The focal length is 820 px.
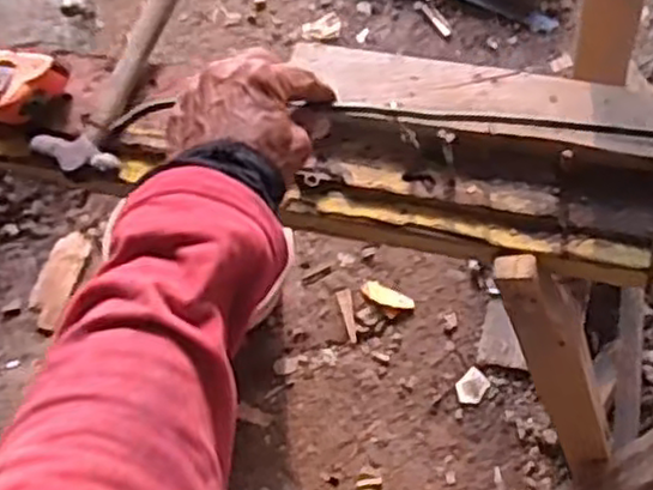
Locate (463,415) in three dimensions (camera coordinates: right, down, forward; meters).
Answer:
(0.245, 0.305, 1.441)

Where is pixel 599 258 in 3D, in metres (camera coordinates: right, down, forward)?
(0.216, 0.010, 0.621)

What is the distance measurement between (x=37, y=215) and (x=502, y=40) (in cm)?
98.6

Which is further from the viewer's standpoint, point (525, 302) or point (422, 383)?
point (422, 383)

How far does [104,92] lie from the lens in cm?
76.7

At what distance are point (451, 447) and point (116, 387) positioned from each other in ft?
3.713

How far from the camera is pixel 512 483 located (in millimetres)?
1380

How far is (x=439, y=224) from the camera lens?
0.661m

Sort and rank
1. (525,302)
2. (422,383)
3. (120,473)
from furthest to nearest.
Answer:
(422,383)
(525,302)
(120,473)

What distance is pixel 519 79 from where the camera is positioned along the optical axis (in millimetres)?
662

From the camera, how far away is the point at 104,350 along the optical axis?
0.391m

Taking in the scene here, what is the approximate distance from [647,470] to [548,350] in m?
0.347

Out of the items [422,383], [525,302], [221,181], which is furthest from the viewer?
[422,383]

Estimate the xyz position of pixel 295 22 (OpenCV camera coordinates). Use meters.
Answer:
(-0.056, -0.483, 1.853)

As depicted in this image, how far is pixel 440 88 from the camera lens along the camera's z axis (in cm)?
67.2

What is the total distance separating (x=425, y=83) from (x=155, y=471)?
418mm

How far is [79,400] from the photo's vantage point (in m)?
0.367

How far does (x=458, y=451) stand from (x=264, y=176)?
105.1 cm

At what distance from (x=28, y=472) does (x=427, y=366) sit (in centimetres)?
119.8

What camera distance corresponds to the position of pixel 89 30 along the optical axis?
1842mm

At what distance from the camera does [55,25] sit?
182.8 cm

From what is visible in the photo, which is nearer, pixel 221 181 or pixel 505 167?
pixel 221 181
